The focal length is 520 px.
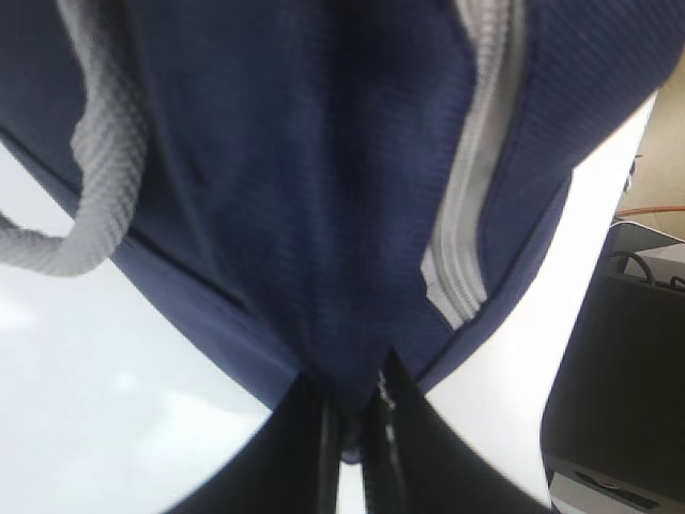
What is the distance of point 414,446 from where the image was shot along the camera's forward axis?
0.249 ft

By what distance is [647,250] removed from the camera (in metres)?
1.065

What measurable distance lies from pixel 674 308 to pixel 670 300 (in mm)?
14

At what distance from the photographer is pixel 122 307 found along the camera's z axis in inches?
13.34

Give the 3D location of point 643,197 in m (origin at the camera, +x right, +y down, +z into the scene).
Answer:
(0.672, -0.094, 1.185)

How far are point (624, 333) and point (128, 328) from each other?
75.7cm

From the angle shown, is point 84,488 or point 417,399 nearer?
point 417,399

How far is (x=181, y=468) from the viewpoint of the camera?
0.326 metres

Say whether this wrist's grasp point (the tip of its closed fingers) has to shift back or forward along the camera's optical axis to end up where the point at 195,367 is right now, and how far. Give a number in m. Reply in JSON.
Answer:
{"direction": "forward", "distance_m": 0.213}

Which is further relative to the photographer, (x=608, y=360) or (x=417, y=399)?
(x=608, y=360)

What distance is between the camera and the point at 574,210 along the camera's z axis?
34.0 cm

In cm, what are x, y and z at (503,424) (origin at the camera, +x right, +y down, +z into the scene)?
(9.9, 11.4, 32.5)

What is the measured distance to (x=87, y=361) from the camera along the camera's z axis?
335 mm

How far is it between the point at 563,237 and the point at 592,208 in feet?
0.087

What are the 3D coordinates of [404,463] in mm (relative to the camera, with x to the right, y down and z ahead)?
(8, 30, 72)

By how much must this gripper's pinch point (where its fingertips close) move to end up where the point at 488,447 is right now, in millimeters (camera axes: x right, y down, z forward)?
(87, 95, 203)

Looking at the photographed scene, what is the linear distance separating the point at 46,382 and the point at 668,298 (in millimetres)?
852

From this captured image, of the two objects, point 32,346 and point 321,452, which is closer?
point 321,452

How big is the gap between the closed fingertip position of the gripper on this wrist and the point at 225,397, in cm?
23.3

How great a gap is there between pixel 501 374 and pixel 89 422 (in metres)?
0.258

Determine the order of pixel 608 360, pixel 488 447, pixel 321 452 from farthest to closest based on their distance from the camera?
pixel 608 360
pixel 488 447
pixel 321 452

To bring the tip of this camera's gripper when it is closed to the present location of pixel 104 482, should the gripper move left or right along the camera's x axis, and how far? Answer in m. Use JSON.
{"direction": "left", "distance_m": 0.148}

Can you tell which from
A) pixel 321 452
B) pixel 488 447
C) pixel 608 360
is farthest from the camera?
pixel 608 360

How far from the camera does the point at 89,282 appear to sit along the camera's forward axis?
13.43 inches

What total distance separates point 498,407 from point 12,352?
307 mm

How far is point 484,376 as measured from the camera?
329mm

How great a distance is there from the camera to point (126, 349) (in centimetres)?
33.5
